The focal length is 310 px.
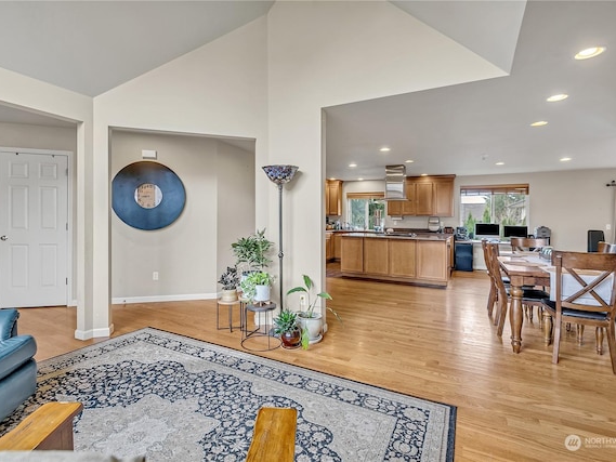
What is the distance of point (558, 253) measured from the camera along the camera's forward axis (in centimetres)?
271

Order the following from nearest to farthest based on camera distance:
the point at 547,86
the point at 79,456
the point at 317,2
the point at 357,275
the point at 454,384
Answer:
the point at 79,456
the point at 454,384
the point at 547,86
the point at 317,2
the point at 357,275

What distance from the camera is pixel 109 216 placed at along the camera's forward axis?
3289mm

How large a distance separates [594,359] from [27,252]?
6.48 m

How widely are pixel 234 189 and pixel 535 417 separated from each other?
4318 mm

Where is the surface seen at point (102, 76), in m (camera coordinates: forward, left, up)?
(3.05, 2.04, 1.53)

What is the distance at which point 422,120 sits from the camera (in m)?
3.71

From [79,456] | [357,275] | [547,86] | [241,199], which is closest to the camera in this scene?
[79,456]

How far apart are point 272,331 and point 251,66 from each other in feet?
9.72

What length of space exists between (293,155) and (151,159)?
92.4 inches

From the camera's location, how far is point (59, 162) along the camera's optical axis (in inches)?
168

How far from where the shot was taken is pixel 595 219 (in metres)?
7.15

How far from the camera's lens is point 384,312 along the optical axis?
4201 mm

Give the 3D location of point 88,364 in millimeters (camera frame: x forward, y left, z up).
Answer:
(2557, 1826, -1104)

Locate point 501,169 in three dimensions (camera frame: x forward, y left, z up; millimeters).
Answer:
(7142, -4303, 1377)

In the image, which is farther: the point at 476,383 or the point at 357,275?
the point at 357,275

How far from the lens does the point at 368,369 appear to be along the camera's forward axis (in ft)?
8.45

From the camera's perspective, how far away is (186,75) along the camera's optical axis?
339 centimetres

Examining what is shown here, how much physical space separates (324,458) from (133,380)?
1.56 m

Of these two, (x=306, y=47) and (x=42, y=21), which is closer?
(x=42, y=21)

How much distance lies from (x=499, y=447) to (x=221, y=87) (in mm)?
3848

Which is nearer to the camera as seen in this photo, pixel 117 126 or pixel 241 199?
pixel 117 126

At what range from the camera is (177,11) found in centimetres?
294
